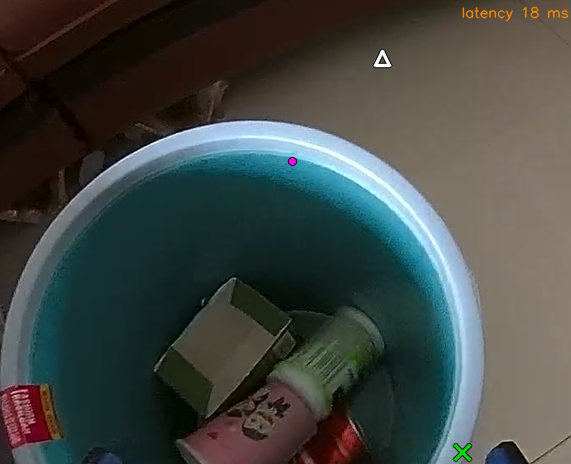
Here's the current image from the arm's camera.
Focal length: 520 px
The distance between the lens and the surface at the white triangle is 0.806 m.
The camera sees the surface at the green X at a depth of 0.185 m.
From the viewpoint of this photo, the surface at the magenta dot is 0.263 m away.
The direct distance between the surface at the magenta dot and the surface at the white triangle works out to 0.614 m.
